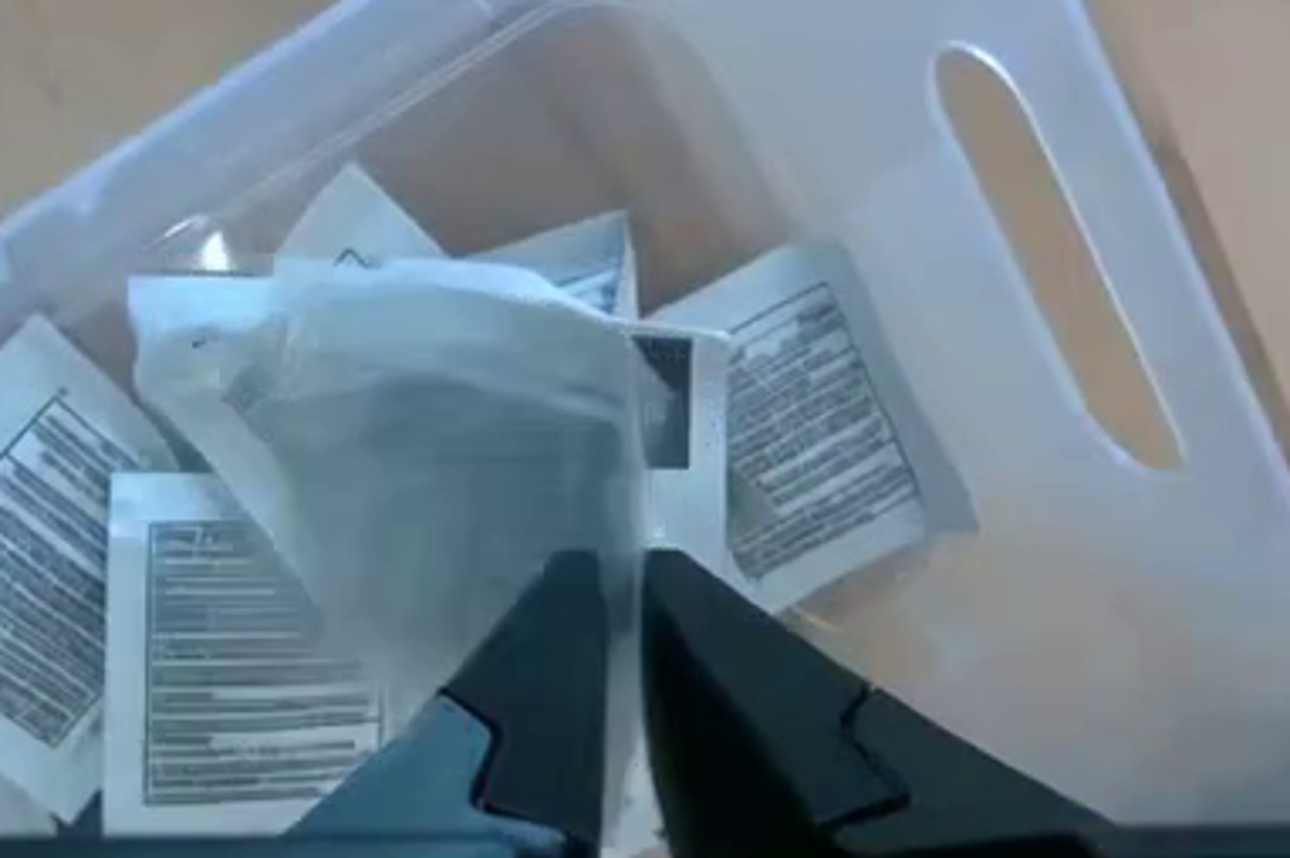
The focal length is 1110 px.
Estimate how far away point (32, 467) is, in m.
0.162
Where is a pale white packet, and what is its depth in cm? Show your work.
Location: (248, 714)
Edge pixels: (110, 652), (353, 659)
Size in pixels = sqrt((353 - 110)**2 + (659 - 652)**2) = 243 px
True size ~ 3.5 cm
Distance = focal length * true size / size in pixels = 1110 * 3.5 / 243 = 16.0 cm
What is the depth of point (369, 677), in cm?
16.3
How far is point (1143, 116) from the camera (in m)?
0.186
